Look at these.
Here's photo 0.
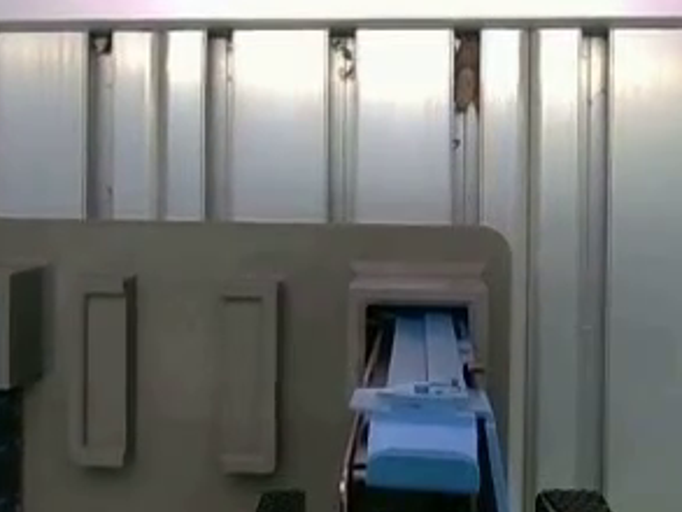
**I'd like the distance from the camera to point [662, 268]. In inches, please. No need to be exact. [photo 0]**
The camera is 11 in from point [662, 268].

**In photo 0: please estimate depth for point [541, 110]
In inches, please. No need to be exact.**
Around 11 in.

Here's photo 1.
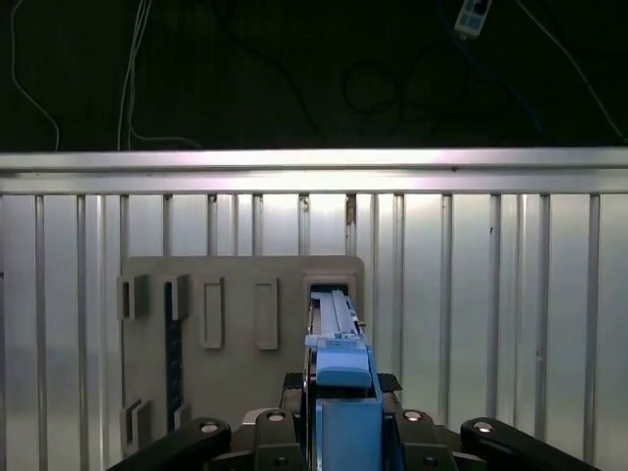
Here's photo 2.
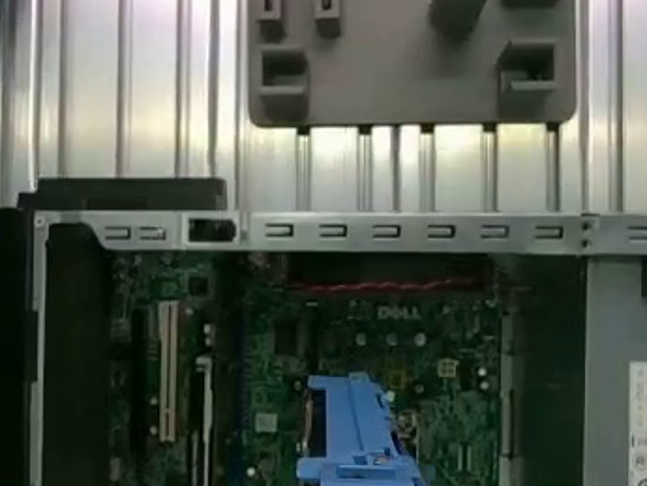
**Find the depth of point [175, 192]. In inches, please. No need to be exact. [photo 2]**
Roughly 13 in.

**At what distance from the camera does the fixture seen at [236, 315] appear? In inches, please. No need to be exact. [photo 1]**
Its depth is about 13 in.

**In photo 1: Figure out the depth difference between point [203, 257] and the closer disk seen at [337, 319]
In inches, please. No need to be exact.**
The gap is 5 in.

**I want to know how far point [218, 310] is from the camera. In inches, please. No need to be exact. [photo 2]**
Maybe 16 in.

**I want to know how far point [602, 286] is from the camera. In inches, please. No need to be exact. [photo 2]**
Close to 13 in.

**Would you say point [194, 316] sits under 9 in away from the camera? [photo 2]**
no

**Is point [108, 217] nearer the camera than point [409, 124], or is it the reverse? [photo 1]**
Point [108, 217] is the nearer one.

